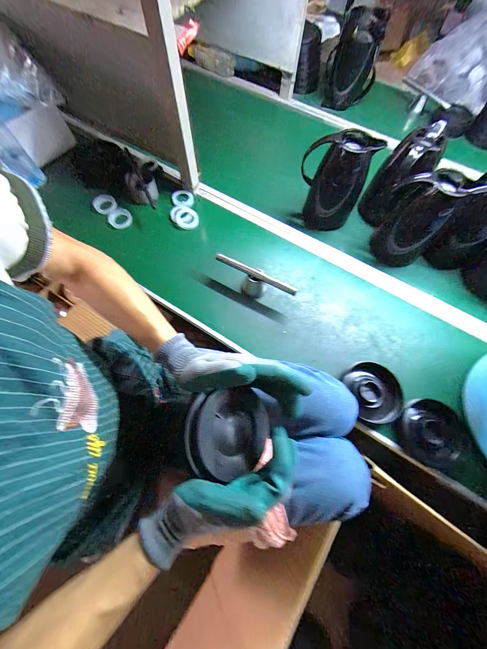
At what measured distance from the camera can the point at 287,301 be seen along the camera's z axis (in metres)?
0.59

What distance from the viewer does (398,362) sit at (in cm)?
53.4

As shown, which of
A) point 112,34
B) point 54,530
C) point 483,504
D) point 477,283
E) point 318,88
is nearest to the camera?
point 54,530

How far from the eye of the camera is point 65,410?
0.820ft

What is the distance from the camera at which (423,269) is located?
63.8 centimetres

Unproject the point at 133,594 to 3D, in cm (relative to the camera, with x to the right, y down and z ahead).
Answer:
(-10.3, 25.4, 22.5)

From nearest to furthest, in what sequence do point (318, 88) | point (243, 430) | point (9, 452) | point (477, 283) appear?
point (9, 452), point (243, 430), point (477, 283), point (318, 88)

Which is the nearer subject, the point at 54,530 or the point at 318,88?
the point at 54,530

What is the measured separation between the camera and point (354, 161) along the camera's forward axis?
0.56 m

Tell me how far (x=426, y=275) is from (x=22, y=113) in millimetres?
1085

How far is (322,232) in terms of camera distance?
69.9 cm

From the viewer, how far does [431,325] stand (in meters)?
0.57

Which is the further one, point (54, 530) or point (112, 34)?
point (112, 34)

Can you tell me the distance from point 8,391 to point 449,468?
666 mm

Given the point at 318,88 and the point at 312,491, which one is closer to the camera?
the point at 312,491

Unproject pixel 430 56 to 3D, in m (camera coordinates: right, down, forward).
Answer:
(0.926, -1.326, 1.185)

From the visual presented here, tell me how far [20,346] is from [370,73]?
4.224 ft

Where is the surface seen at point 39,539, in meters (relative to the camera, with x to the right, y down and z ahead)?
(-0.171, 0.181, 0.201)

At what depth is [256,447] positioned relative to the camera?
1.055 feet

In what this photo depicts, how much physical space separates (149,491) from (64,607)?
13.3 centimetres

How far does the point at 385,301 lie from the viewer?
0.61 meters

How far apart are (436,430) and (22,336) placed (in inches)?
25.94

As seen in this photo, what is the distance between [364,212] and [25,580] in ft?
2.73
